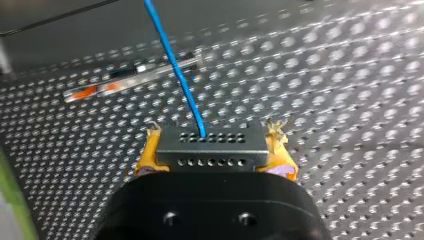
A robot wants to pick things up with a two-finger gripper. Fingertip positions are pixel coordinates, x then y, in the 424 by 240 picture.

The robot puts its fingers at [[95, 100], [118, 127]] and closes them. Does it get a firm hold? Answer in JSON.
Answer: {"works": false, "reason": "misses"}

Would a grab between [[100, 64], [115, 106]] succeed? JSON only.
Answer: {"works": true}

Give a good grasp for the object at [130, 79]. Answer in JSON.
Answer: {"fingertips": [[101, 71], [111, 101]]}

